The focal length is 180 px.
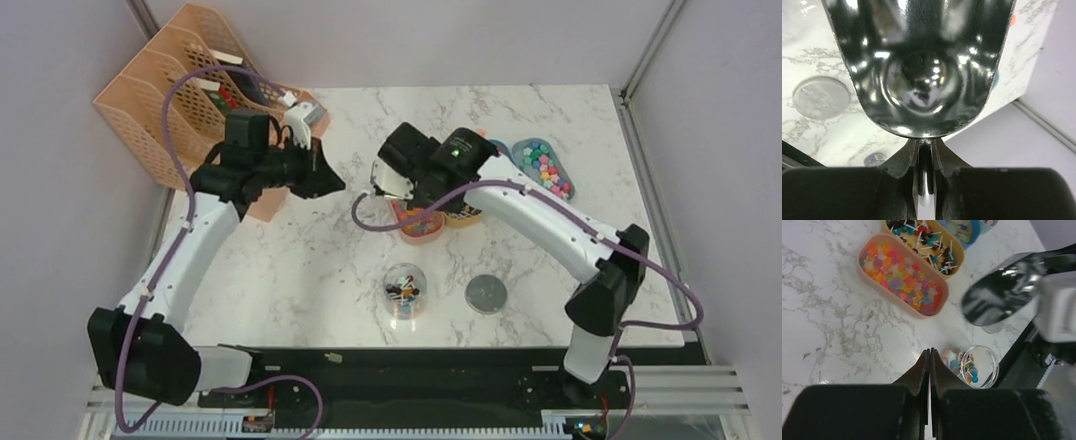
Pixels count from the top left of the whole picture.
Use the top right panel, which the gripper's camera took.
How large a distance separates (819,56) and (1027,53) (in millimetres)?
547

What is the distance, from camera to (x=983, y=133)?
2.344 ft

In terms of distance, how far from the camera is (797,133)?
33.7 cm

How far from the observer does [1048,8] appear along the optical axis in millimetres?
454

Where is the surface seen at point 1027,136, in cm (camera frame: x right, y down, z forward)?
(37.7, 10.0, 67.3)

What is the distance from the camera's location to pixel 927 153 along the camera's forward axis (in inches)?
4.07

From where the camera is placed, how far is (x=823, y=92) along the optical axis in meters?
0.298

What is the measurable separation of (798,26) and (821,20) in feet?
0.094

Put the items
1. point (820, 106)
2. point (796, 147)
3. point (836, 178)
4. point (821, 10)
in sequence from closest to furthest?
point (836, 178) < point (821, 10) < point (820, 106) < point (796, 147)

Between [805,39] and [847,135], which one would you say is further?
[847,135]

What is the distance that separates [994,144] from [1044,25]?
0.418m

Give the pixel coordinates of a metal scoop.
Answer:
[920, 69]

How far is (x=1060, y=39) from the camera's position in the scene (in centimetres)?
49.8

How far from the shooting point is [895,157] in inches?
3.51

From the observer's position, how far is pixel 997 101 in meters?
0.648

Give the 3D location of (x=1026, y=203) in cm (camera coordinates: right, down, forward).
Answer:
(1.6, 1.6, 2.9)

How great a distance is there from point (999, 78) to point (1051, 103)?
0.780ft

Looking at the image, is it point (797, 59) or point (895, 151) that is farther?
point (895, 151)
